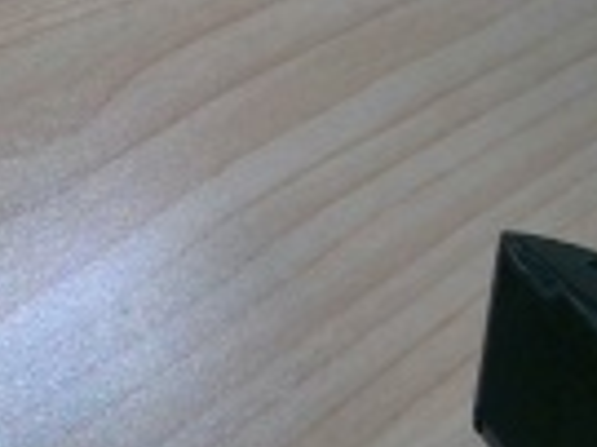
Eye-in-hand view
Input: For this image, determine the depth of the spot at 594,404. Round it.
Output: Depth: 9 cm.
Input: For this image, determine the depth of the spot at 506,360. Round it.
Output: Depth: 10 cm.
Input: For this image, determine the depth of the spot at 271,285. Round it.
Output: Depth: 15 cm.
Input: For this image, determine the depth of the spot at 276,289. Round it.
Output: Depth: 15 cm.
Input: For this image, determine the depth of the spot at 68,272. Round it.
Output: Depth: 14 cm.
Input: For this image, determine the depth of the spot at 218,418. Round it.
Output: Depth: 14 cm.
